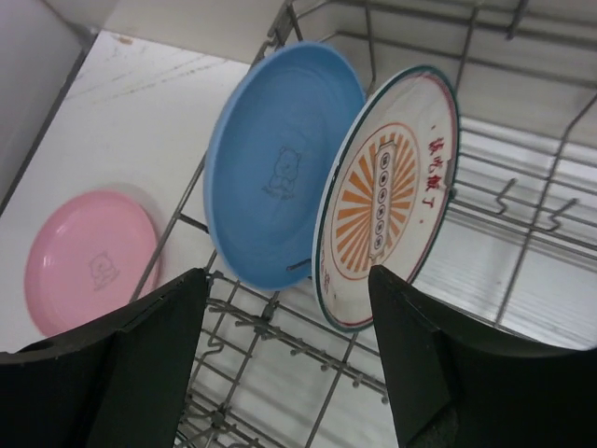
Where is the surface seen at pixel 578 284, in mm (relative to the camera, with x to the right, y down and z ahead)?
(256, 53, 335)

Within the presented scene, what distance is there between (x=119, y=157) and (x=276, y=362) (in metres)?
0.347

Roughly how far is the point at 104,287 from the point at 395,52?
426mm

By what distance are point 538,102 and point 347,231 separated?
22.7cm

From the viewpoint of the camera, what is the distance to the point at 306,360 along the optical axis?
38.0 cm

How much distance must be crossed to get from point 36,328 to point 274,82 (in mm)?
463

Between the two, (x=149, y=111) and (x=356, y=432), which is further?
(x=149, y=111)

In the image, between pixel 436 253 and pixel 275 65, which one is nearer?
pixel 275 65

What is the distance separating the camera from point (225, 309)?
0.411m

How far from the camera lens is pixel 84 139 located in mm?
529

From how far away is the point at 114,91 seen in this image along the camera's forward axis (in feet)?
1.756

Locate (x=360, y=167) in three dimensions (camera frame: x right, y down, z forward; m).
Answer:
(0.036, -0.036, 0.223)

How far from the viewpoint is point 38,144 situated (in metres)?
0.647

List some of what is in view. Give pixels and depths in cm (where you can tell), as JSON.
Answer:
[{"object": "blue plate", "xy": [279, 176], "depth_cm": 27.4}, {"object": "patterned plate", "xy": [387, 195]}]

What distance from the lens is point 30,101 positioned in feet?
2.012

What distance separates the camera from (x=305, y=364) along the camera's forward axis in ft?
1.246

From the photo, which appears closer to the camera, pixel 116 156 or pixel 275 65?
pixel 275 65

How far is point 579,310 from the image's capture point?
0.331m
